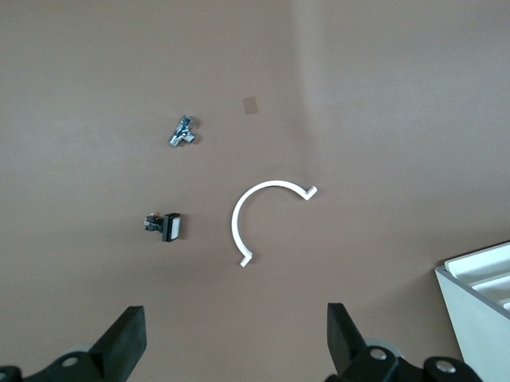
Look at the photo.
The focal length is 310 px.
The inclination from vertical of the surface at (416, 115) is 90 degrees.
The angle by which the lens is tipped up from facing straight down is 7 degrees.
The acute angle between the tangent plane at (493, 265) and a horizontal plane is 1 degree.
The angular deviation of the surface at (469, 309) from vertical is 4 degrees.
